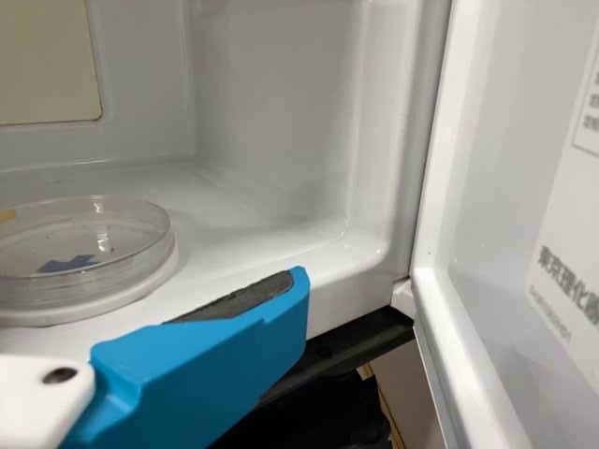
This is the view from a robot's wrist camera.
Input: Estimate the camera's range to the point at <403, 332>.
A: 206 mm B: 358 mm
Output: A: 206 mm
